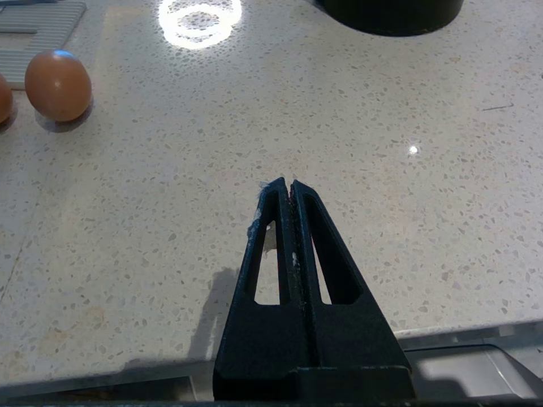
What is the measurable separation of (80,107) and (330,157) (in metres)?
0.184

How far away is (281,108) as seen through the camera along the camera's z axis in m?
0.283

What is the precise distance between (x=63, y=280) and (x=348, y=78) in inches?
9.94

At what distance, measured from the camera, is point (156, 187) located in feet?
0.796

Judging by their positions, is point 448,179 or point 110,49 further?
point 110,49

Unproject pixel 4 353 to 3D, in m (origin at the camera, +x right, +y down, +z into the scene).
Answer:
(-0.140, 0.078, 0.184)

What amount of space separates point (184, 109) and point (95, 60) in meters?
0.106

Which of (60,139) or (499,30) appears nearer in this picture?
(60,139)

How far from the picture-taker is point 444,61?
31.5 centimetres

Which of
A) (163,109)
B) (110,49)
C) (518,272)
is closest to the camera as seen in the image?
(518,272)

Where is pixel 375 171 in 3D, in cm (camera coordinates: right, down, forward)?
(7.0, -2.2, 25.1)

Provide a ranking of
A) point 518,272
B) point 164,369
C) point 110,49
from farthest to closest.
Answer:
1. point 110,49
2. point 518,272
3. point 164,369

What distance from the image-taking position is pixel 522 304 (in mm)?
203

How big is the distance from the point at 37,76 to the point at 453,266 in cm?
29.5

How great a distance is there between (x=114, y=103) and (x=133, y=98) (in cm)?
1.5

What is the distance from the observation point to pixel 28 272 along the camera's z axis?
20.8cm

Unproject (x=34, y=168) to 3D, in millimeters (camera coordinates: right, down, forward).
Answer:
(-166, -24, 250)

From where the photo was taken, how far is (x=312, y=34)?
335 mm

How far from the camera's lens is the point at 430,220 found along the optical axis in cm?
23.1

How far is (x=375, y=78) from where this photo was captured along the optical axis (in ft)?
0.993

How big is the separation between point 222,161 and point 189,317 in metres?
0.108

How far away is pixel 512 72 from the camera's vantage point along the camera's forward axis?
30.7 centimetres

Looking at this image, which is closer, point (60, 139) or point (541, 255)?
point (541, 255)
